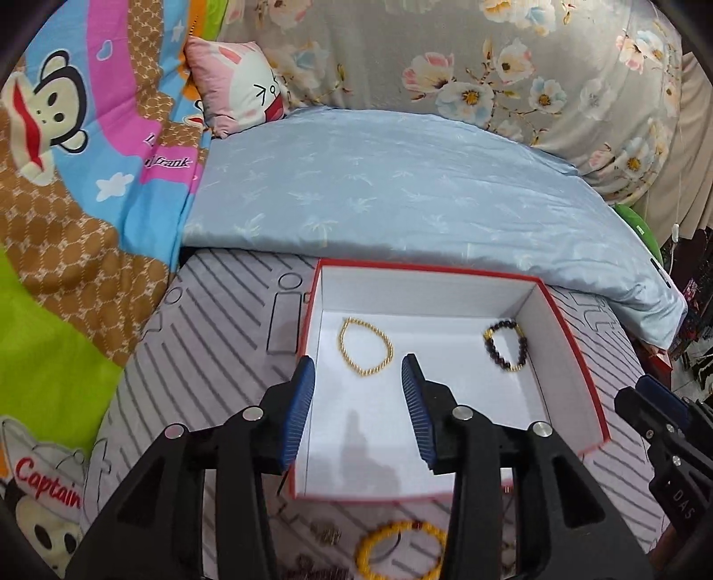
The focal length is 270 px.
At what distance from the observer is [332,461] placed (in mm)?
171

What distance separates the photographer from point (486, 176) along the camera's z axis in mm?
544

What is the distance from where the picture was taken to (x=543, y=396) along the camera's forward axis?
0.211m

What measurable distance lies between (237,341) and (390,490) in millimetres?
185

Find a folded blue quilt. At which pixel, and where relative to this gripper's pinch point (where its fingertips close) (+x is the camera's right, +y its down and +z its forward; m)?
[401,192], offset (0.071, -0.186, 0.276)

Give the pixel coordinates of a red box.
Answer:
[575, 339]

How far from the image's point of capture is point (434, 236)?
1.074ft

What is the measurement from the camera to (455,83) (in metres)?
0.730

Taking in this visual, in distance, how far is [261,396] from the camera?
0.667 ft

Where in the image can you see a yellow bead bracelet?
(399, 547)

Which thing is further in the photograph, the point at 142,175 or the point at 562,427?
the point at 142,175

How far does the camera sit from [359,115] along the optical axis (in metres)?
0.796

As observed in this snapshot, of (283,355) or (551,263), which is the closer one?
(283,355)

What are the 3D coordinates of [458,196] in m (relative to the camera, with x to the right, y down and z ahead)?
(0.173, -0.159, 0.427)

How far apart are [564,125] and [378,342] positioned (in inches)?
46.00

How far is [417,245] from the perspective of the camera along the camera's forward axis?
1.015 feet

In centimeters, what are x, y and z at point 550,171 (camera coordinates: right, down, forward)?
(72.2, -44.1, 76.3)

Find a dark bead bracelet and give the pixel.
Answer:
(508, 346)

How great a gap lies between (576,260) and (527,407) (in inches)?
11.38

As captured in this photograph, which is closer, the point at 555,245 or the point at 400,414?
the point at 400,414

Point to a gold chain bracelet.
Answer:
(366, 348)

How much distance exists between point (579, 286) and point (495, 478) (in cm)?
41.9
